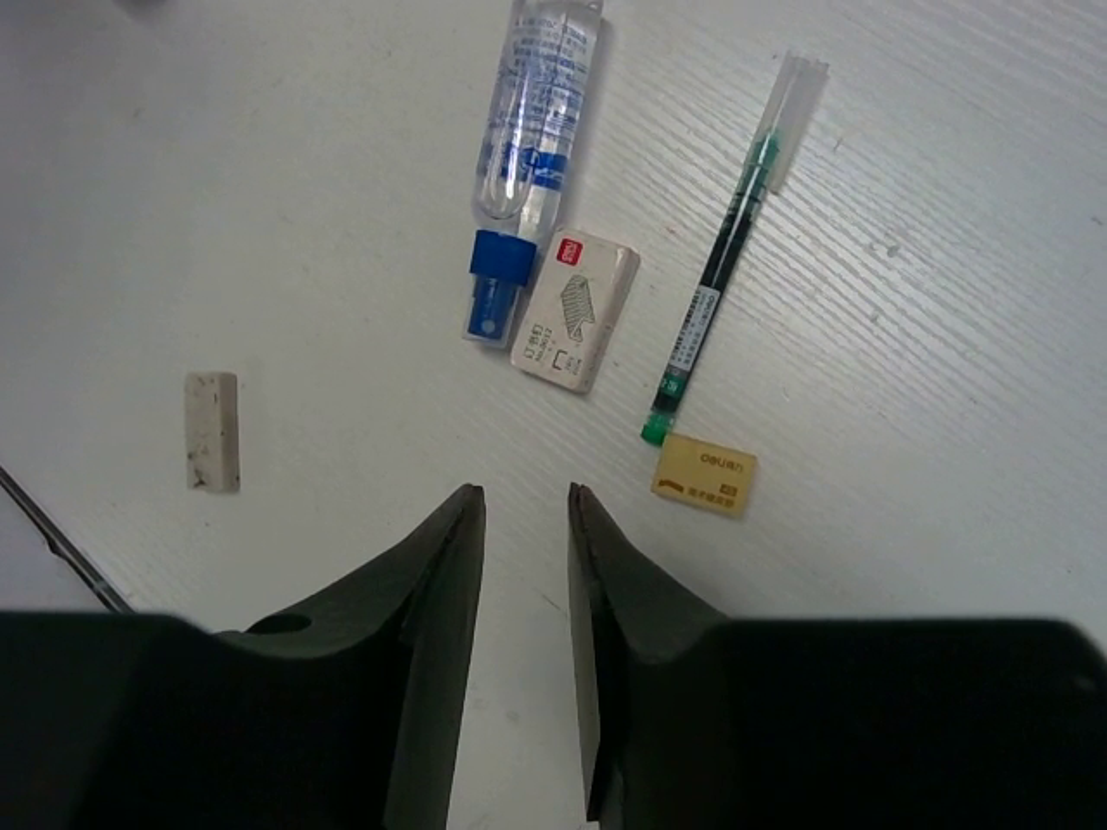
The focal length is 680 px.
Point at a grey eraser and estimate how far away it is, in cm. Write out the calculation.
Pixel: (211, 429)
Edge pixels: (210, 372), (213, 491)
Span in pixels = √((213 − 210)² + (491 − 372)²) = 119 px
True span ≈ 5.4 cm
Distance from the camera = focal length × true span / span in pixels = 680 × 5.4 / 119 = 30.9 cm
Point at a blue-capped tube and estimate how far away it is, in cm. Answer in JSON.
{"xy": [528, 139], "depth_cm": 24.2}
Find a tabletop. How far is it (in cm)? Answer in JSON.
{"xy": [260, 208], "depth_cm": 30.2}
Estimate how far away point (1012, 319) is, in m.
0.215
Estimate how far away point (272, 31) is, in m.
0.296
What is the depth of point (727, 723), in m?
0.033
